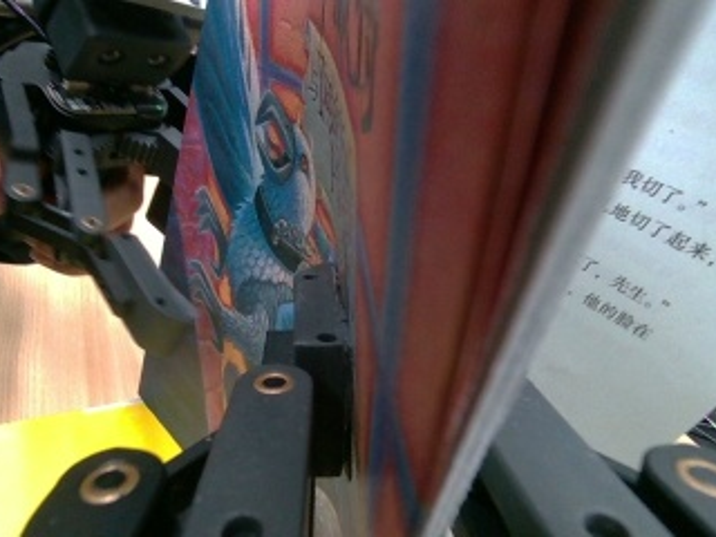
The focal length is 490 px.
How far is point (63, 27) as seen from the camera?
17.6cm

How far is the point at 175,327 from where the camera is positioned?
0.162 m

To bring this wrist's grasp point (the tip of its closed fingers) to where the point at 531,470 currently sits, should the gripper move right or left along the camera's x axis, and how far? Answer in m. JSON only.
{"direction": "right", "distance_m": 0.021}

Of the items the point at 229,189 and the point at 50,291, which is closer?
the point at 229,189

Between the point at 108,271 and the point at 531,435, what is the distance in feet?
0.472

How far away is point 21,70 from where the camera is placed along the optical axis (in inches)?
6.66

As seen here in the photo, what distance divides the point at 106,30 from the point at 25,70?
0.110ft

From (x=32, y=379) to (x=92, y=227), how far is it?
7.04 inches

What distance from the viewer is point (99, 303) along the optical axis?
1.132 ft

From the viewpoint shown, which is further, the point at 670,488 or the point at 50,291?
the point at 50,291

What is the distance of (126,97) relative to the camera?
0.203m

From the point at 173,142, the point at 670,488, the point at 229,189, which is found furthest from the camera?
the point at 173,142

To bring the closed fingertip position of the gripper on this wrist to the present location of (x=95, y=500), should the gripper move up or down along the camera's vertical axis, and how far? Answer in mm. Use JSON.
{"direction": "down", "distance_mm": 20}

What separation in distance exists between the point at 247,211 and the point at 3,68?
0.377 feet

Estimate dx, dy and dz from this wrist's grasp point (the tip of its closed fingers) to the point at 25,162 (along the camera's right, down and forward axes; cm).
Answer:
(-11.0, -4.2, 4.0)

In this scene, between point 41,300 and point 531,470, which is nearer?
point 531,470

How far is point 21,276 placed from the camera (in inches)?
13.27

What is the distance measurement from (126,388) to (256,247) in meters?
0.214

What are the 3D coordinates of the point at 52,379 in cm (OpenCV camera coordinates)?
(-18.5, 6.7, 27.9)

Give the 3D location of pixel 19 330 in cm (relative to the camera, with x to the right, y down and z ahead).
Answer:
(-22.2, 4.0, 29.8)

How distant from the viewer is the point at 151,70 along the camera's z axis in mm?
204

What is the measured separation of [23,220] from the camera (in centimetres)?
14.9

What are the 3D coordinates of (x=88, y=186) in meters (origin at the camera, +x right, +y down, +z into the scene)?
(-0.092, -0.028, 0.158)

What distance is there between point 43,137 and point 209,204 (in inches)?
2.88

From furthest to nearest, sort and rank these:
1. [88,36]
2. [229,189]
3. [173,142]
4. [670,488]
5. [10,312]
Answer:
[10,312]
[173,142]
[88,36]
[229,189]
[670,488]

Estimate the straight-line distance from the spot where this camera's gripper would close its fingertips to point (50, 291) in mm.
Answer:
317

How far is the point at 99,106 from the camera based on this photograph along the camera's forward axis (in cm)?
19.0
